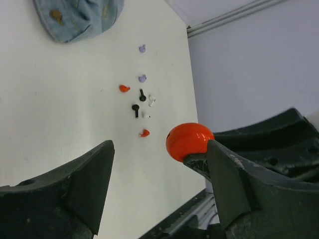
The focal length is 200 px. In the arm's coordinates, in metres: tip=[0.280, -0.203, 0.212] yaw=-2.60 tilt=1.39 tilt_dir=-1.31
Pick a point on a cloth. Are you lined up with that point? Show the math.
Cloth: at (80, 17)
Where the gripper would land if lowered vertically: (29, 163)
Offset right in the picture ≈ -0.001 m
Offset up in the picture ≈ 0.219 m
Picture right, in the arm's axes = (cos(yaw), sin(yaw)) = (cos(-2.60), sin(-2.60)) = (-0.857, -0.516)
Picture up, in the arm's axes = (-sin(yaw), cos(yaw)) = (0.516, -0.857)
Move = offset right * picture right + offset up * picture up = -0.001 * (-0.857, -0.516) + 0.219 * (0.516, -0.857) = (0.114, -0.187) m
Goal = tip + move = (0.280, -0.203) + (0.114, -0.187) = (0.394, -0.390) m
Distance to move = sqrt(0.114^2 + (-0.187)^2) = 0.219 m
Lined up (within 0.02 m)? 0.219 >= 0.02, so no
